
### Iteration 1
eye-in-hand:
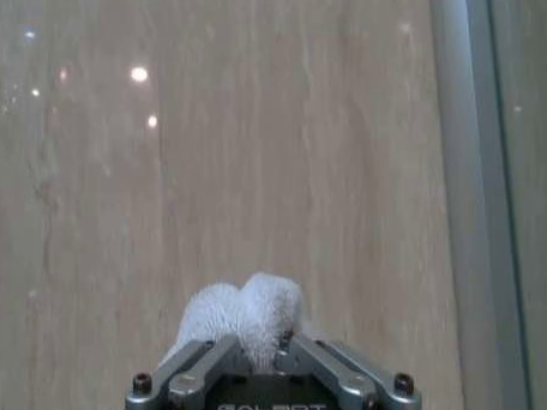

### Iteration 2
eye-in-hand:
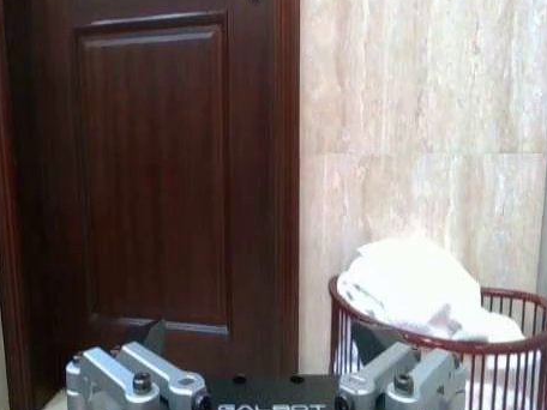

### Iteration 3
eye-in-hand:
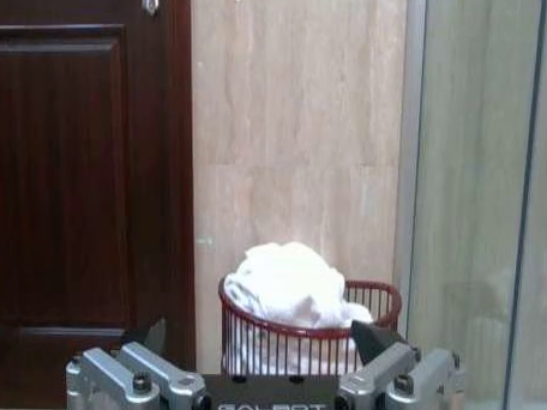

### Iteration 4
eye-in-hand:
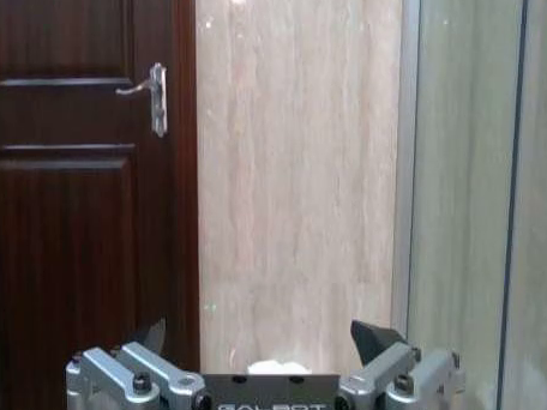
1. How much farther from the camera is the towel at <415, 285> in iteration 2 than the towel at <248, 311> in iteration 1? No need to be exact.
0.48 metres
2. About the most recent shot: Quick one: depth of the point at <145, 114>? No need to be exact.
about 1.06 metres
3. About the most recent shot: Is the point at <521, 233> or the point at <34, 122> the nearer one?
the point at <521, 233>
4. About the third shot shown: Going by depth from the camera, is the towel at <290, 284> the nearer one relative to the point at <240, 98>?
yep
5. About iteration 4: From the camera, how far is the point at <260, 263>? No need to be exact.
about 1.01 metres
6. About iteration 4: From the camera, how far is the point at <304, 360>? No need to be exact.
about 1.04 metres
